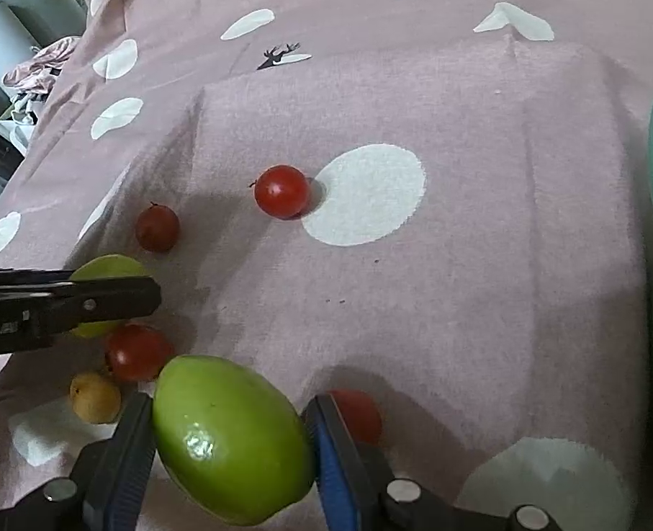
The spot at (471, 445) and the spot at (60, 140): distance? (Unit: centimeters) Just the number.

54.3

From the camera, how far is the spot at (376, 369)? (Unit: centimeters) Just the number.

16.2

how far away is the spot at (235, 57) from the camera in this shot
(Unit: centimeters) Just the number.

40.9

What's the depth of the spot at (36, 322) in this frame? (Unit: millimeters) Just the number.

122

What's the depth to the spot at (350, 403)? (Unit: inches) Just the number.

5.4

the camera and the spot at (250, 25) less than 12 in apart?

No.

